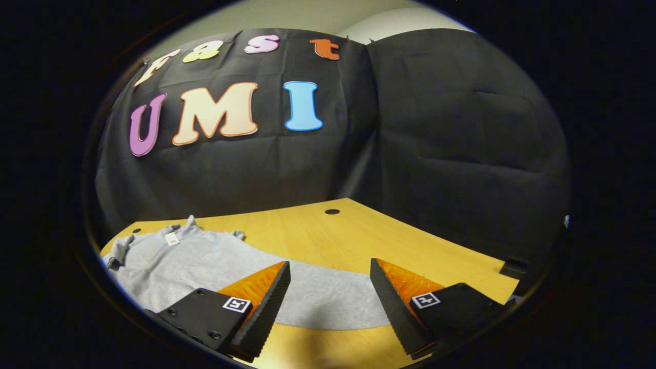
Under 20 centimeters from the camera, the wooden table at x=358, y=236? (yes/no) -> No
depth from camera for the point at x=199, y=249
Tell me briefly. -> About 27.6 centimeters.
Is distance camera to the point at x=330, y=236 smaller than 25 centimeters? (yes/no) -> No
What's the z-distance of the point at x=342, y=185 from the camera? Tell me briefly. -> It's roughly 81.7 centimeters from the lens.
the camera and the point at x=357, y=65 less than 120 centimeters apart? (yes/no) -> Yes
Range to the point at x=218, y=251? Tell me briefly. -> About 28.5 centimeters from the camera.
